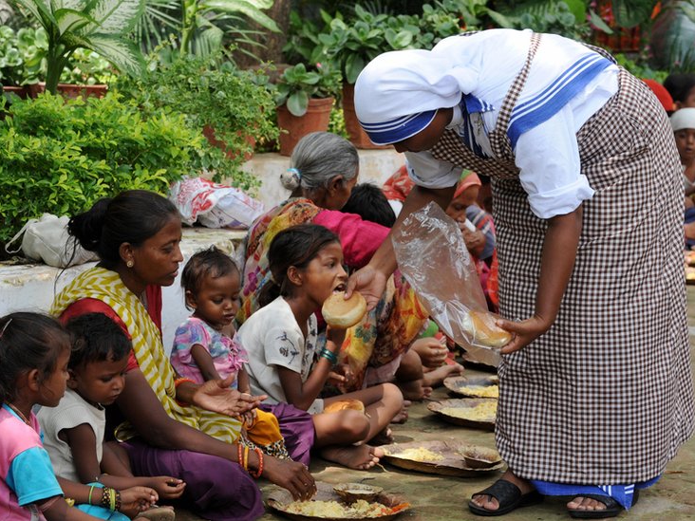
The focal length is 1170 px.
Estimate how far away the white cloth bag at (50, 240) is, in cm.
417.6
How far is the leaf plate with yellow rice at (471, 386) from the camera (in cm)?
519.5
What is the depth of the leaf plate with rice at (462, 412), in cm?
477.7
